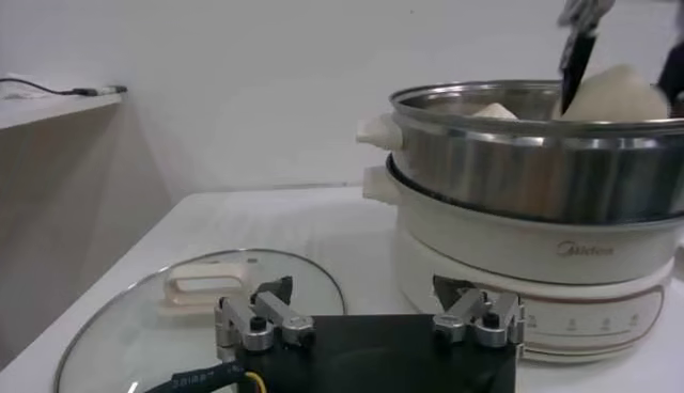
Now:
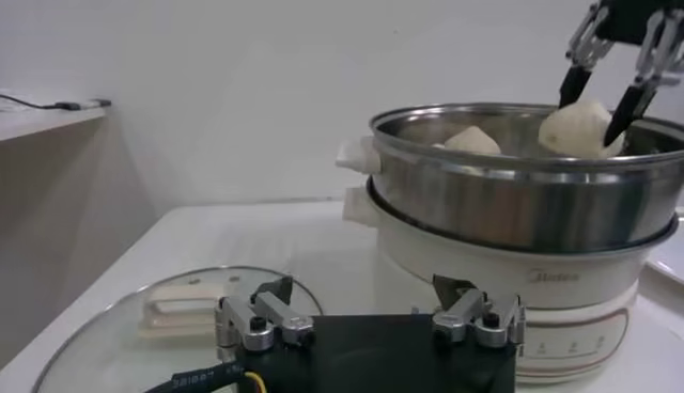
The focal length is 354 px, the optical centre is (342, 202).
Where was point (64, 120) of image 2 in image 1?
[80, 106]
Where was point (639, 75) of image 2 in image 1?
[679, 33]
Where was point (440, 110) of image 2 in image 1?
[462, 88]
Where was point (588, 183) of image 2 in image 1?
[623, 148]
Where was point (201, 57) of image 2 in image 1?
[215, 40]
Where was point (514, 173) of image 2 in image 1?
[543, 140]
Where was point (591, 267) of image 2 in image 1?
[626, 239]
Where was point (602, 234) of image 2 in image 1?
[639, 204]
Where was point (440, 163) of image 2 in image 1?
[465, 133]
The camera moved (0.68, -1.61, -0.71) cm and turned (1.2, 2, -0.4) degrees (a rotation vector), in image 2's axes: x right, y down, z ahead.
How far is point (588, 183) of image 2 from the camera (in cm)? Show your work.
Same point in image 1: (623, 148)
Lens distortion: small
With the camera's turn undone = (623, 148) rotated by (-1.2, -2, 0.4) degrees = (603, 159)
Parallax in y = 159 − 183 = -24 px
Pixels from centre = 159 − 202 = -43 px
Depth = (focal length × move down − pixels from centre × move ahead) ÷ parallax = (354 × (-1.61) − (-43) × (-0.71)) ÷ (-24) = (-569.94 − 30.53) ÷ (-24) = -600.47 ÷ (-24) = 25.0 cm
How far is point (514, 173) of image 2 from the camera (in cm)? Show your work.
Same point in image 1: (543, 140)
Lens distortion: small
With the camera's turn undone = (543, 140) rotated by (-1.2, -2, 0.4) degrees = (527, 150)
Parallax in y = 150 − 173 = -23 px
Pixels from centre = 150 − 202 = -52 px
Depth = (focal length × move down − pixels from centre × move ahead) ÷ parallax = (354 × (-1.61) − (-52) × (-0.71)) ÷ (-23) = (-569.94 − 36.92) ÷ (-23) = -606.86 ÷ (-23) = 26.4 cm
